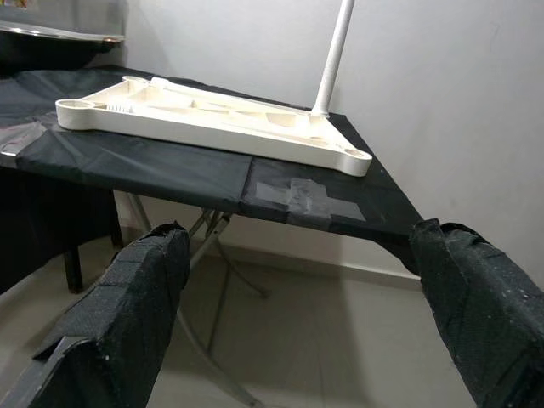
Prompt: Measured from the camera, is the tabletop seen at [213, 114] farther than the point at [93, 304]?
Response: yes

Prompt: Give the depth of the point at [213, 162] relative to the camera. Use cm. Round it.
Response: Somewhere near 58 centimetres.

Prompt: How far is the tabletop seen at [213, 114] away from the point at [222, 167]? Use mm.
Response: roughly 222 millimetres

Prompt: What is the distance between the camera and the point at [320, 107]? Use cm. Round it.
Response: Around 98 centimetres.

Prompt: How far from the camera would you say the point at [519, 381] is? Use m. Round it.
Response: Approximately 0.07 metres.

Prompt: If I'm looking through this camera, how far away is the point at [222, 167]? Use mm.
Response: The depth is 576 millimetres.

